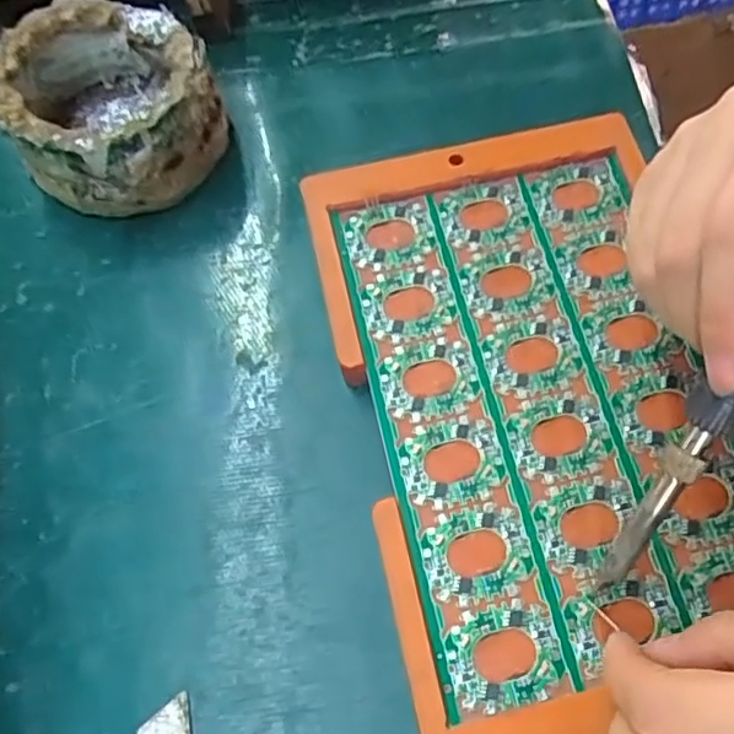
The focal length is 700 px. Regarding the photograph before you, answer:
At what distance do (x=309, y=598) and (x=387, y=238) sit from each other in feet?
0.477

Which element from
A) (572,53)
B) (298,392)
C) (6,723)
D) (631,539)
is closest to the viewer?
(631,539)

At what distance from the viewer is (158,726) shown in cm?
21.8

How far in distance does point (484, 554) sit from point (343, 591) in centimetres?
5.0

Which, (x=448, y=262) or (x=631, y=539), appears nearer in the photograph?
(x=631, y=539)

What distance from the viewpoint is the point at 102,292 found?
0.309 meters

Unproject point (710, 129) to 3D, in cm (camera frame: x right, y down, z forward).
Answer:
(9.7, -6.6, 19.9)

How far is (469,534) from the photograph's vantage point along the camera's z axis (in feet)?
0.749

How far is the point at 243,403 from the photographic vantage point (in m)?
0.276

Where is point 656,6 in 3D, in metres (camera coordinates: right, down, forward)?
(0.409, -0.497, 1.026)

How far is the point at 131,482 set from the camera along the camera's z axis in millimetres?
265

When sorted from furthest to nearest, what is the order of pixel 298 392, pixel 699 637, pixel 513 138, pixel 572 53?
1. pixel 572 53
2. pixel 513 138
3. pixel 298 392
4. pixel 699 637

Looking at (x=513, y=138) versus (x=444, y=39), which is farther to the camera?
(x=444, y=39)

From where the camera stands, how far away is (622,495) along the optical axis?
0.227 m

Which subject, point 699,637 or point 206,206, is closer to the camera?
point 699,637

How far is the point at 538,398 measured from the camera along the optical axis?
25.1 cm

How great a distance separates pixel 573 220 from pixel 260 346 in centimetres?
13.6

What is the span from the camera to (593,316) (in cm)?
26.5

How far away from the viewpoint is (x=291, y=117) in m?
0.345

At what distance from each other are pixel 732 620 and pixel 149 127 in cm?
27.1

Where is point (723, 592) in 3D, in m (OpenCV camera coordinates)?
(0.115, 0.072, 0.206)

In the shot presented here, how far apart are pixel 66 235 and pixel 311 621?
198mm

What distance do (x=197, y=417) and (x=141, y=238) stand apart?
9.2 cm
